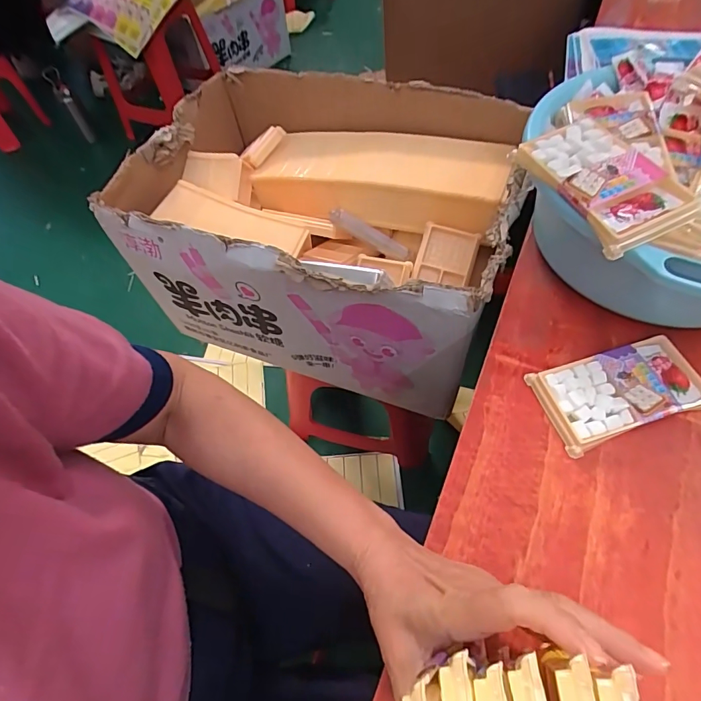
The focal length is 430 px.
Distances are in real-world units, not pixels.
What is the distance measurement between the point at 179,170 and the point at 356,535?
586 mm

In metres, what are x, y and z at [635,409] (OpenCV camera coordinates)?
(0.235, 0.048, 0.357)

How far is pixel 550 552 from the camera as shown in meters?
0.322

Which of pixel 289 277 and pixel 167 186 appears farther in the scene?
pixel 167 186

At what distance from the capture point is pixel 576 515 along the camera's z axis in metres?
0.332

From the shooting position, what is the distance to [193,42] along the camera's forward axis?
4.575 feet

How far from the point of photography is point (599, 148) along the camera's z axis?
35.3cm

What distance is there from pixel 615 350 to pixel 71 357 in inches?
16.33

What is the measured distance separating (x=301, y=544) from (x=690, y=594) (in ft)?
0.994

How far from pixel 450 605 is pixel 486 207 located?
50.1 centimetres

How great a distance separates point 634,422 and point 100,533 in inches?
15.22

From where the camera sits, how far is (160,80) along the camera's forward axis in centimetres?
139.1

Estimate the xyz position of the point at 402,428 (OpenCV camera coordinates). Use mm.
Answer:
(114, 170, 947)

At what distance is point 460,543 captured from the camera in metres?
0.328

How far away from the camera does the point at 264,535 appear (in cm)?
41.1

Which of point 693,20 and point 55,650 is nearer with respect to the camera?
point 55,650

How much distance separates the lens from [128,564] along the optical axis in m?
0.247

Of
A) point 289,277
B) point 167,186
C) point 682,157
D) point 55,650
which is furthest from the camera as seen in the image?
point 167,186

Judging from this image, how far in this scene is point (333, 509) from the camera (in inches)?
11.92

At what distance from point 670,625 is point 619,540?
0.183 feet

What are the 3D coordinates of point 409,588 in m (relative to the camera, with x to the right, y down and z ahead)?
(0.035, 0.144, 0.262)

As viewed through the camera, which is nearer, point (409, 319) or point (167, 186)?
point (409, 319)

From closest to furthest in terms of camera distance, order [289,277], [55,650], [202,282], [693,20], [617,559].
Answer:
[55,650] → [617,559] → [289,277] → [202,282] → [693,20]
